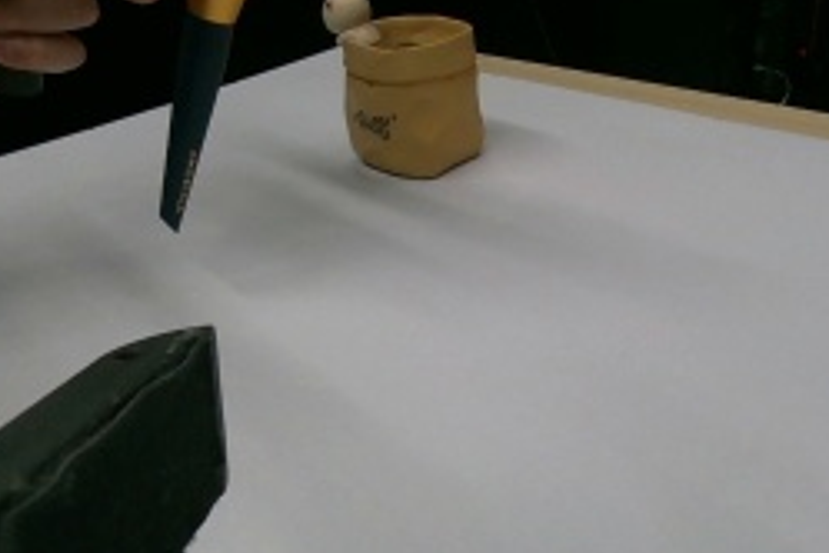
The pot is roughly 7.6 centimetres across.
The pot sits 40.3 centimetres from the camera.
